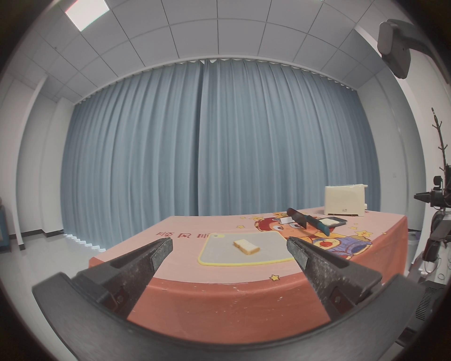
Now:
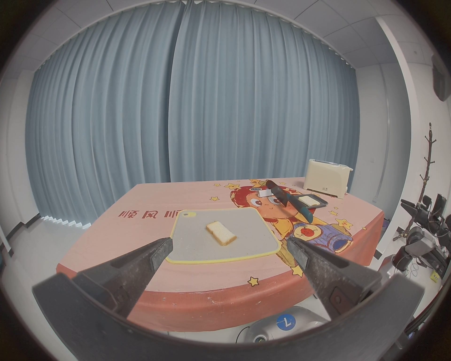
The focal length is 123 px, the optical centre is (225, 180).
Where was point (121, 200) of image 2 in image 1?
[157, 225]
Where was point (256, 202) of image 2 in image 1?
[278, 227]
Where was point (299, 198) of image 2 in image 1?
[319, 220]
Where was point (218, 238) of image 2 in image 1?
[243, 249]
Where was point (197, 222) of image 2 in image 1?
[225, 240]
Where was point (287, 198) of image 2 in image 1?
[305, 219]
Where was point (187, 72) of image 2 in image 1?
[212, 124]
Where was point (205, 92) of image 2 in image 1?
[228, 140]
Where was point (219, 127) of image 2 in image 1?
[242, 169]
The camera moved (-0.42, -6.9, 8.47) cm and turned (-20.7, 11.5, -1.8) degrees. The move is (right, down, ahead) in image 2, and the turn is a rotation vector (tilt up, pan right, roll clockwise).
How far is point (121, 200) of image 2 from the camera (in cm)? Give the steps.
Same point in image 1: (157, 225)
Lens distortion: too large to triangulate
Estimated depth ≈ 42.6 cm
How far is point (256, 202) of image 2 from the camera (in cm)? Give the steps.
Same point in image 1: (278, 227)
Lens distortion: too large to triangulate
Estimated depth ≈ 47.3 cm
